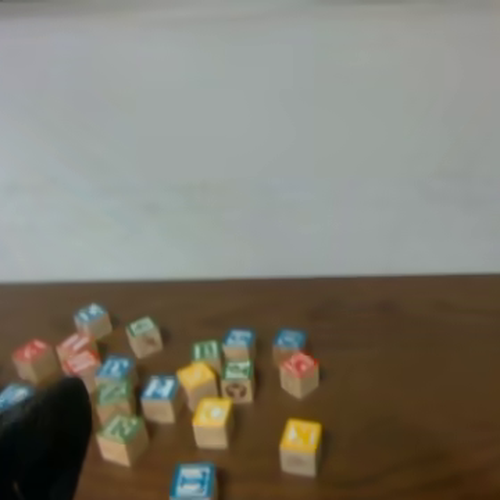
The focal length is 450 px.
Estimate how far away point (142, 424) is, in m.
0.401
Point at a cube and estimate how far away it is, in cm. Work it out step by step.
Position in the image: (197, 472)
Opposite edges: (172, 481), (215, 481)
Size in pixels = 215 - 172 = 43 px
True size ≈ 3.3 cm
Depth = focal length · true size / size in pixels = 450 · 3.3 / 43 = 34.5 cm
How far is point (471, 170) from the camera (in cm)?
59.4
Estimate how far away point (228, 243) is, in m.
0.647
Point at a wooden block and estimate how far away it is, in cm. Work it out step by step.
Position in the image: (213, 415)
Opposite edges: (212, 397), (212, 447)
Size in pixels = 447 - 397 = 50 px
True size ≈ 4.3 cm
Depth = focal length · true size / size in pixels = 450 · 4.3 / 50 = 38.7 cm
